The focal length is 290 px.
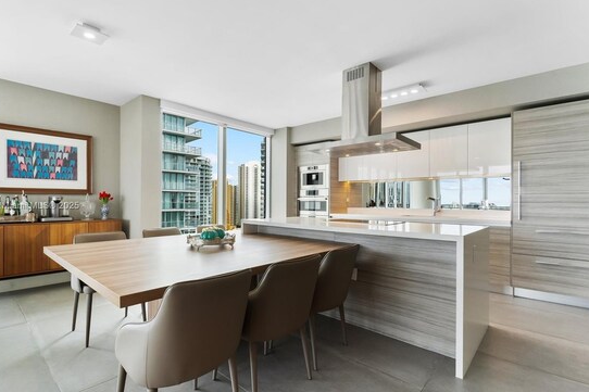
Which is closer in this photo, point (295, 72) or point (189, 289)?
point (189, 289)

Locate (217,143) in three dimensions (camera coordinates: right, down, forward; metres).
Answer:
(-1.36, -0.91, 5.16)

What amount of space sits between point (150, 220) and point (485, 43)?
14.6 feet

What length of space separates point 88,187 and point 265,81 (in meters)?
3.06

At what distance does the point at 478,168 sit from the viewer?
4024 millimetres

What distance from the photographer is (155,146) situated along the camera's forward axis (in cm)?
422

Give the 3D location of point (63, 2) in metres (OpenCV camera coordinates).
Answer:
(-1.71, -1.42, 2.16)

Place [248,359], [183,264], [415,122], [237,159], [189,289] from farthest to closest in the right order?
[237,159] → [415,122] → [248,359] → [183,264] → [189,289]

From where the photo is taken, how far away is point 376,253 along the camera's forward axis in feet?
8.15

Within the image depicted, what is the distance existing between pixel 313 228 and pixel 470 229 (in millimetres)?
1251

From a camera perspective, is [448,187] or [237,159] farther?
[237,159]

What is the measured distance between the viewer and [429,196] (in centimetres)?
479

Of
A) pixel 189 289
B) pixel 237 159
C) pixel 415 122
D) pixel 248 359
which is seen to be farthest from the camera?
pixel 237 159

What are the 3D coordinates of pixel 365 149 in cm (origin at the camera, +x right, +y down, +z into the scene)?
(80, -53, 336)

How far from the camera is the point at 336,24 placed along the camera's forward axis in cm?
245

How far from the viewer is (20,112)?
3.73m

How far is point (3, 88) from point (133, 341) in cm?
426

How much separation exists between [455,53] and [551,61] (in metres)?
1.08

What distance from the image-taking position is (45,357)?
2.03 meters

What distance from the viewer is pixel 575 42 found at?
2.76 metres

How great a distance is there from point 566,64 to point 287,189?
4.24 m

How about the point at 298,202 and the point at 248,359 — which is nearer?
the point at 248,359

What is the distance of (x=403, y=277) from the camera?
233 centimetres
